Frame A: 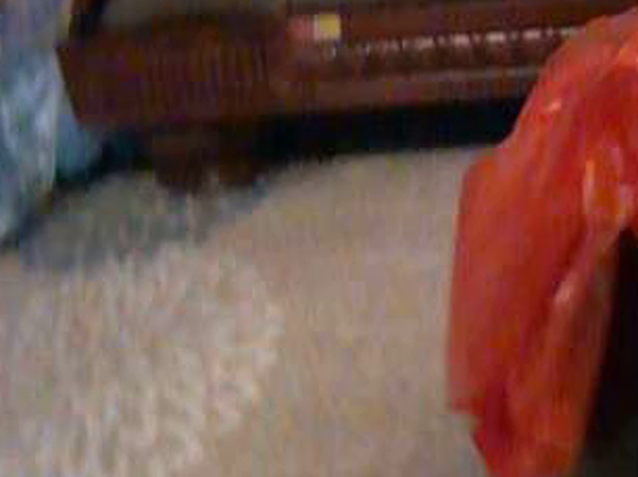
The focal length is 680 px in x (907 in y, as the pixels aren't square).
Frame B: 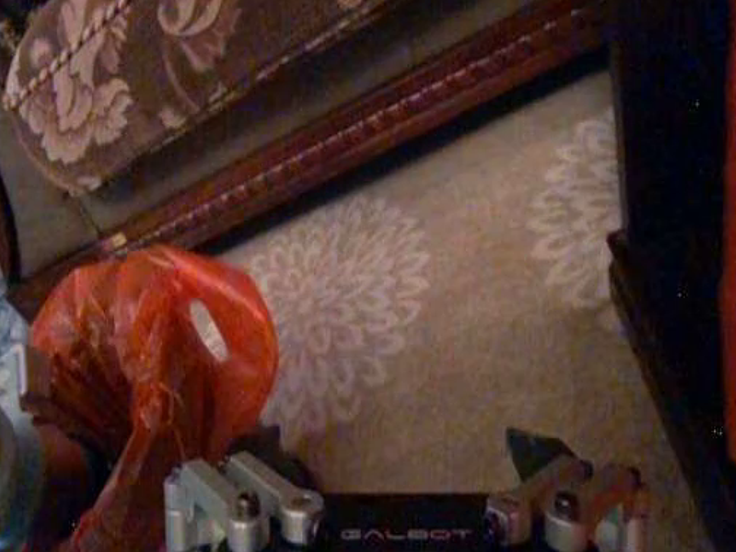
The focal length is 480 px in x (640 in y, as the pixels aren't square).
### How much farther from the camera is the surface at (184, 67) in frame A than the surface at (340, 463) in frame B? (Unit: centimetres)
21.1 cm

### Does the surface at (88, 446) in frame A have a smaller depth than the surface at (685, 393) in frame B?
no

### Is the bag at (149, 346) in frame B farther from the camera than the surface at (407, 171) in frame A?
no

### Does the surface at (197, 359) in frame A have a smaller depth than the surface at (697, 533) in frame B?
no

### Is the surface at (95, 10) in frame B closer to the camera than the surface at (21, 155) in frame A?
yes

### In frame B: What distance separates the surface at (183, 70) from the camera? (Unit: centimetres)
71.0 cm

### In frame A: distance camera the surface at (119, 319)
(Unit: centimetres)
72.7 cm

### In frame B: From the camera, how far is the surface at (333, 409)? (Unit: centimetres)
66.9 cm

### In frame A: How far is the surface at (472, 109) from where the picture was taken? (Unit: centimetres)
94.6 cm

